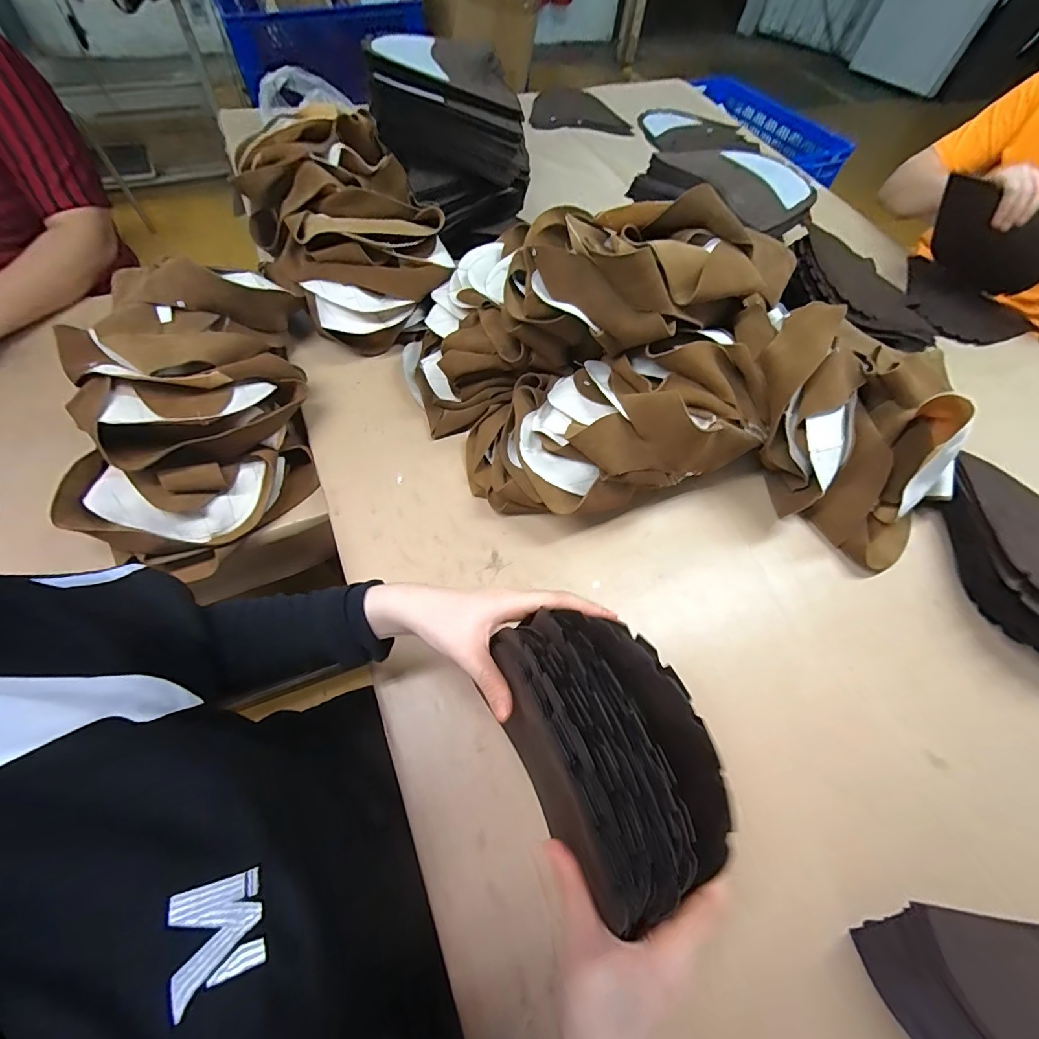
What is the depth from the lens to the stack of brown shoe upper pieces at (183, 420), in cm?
54.4
